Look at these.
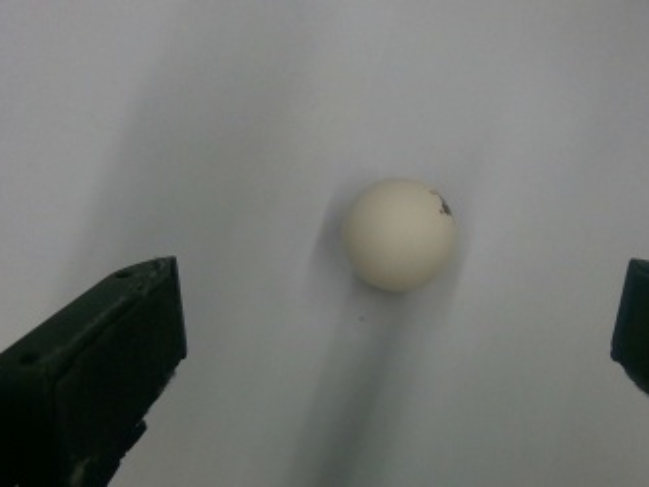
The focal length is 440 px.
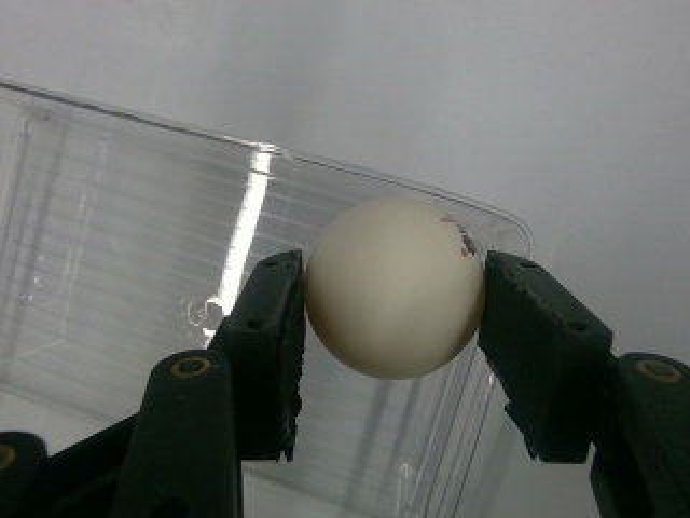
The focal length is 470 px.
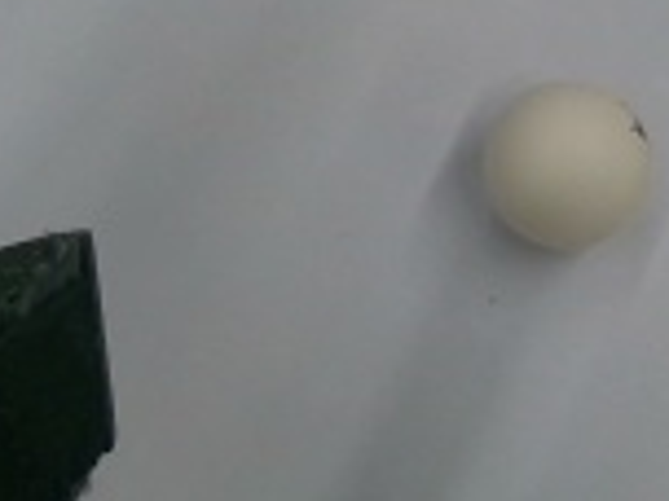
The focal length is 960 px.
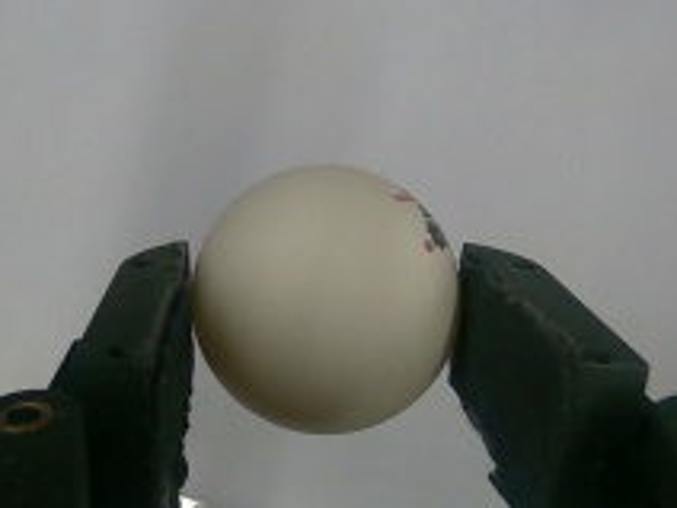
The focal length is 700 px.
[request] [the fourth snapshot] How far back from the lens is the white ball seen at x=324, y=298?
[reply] around 81 mm
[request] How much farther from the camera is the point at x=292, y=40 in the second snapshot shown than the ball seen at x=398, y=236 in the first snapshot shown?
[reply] 88 mm
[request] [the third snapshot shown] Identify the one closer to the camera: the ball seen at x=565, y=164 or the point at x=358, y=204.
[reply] the ball seen at x=565, y=164
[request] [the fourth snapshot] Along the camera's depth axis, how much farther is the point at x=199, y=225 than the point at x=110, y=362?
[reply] around 278 mm
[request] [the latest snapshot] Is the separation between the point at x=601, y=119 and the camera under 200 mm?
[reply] no
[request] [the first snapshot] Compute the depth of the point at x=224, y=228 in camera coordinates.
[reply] around 195 mm
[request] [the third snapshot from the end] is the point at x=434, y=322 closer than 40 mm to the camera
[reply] no
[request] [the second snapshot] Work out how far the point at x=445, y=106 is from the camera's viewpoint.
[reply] around 224 mm
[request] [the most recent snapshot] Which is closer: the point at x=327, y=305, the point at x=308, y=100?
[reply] the point at x=327, y=305
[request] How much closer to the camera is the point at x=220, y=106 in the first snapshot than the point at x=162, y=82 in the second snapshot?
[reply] 44 mm
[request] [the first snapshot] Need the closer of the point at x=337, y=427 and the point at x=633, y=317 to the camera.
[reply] the point at x=633, y=317
